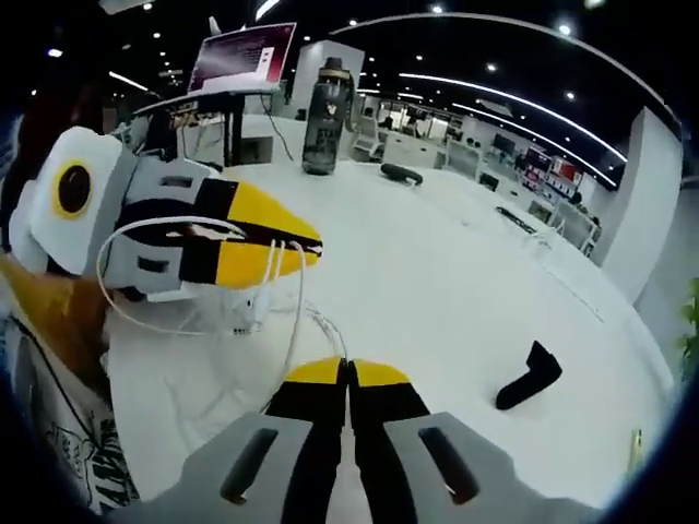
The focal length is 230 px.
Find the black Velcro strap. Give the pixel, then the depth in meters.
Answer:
(525, 378), 0.107 meters

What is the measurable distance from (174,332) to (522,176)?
18.514 ft

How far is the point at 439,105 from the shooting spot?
13.914 ft

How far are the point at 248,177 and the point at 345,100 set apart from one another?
0.774 ft

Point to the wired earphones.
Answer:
(260, 305)

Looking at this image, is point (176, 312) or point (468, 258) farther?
point (468, 258)

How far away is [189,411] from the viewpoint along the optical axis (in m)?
0.079

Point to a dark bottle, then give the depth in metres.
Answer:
(323, 118), 0.374 metres

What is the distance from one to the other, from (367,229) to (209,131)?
5.713 feet

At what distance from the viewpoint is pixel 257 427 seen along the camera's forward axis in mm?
52

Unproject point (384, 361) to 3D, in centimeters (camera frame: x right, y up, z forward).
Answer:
(2.3, -6.5, 13.6)

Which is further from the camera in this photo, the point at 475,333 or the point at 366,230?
the point at 366,230

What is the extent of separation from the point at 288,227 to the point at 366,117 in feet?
11.701

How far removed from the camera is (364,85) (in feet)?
14.784

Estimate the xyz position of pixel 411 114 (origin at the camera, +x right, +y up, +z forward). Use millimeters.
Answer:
(1455, 3378, 4419)

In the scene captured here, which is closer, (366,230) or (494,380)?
(494,380)

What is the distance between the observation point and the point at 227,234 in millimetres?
96

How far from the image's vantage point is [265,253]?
4.02 inches

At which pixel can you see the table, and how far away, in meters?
[436, 283], 0.220 meters

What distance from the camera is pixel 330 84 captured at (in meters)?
0.342

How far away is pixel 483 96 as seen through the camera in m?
3.705
